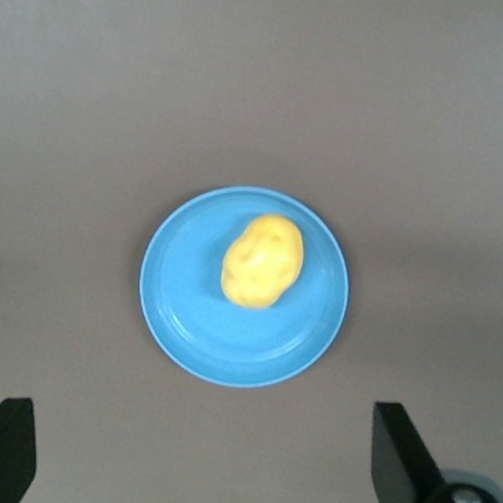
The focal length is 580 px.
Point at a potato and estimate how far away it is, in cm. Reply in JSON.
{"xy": [263, 258], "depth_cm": 51.3}
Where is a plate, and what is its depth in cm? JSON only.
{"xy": [245, 352], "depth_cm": 57.0}
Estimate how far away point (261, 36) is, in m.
0.530
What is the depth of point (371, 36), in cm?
52.7
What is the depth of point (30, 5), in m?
0.530
